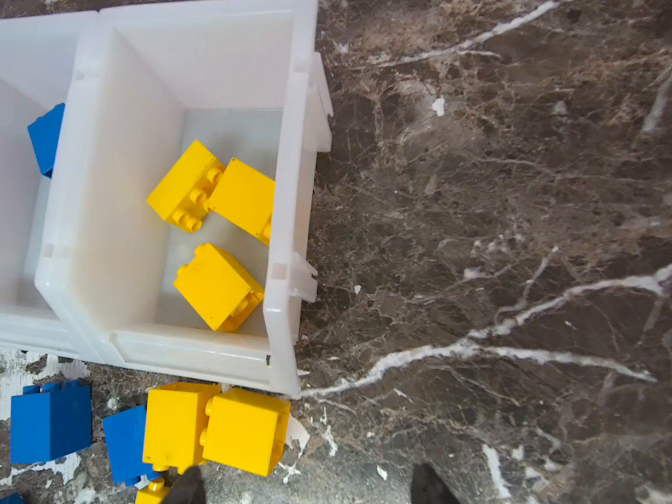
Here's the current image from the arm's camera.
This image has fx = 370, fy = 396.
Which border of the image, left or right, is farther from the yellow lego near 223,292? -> Right
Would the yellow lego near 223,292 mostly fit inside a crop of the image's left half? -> Yes
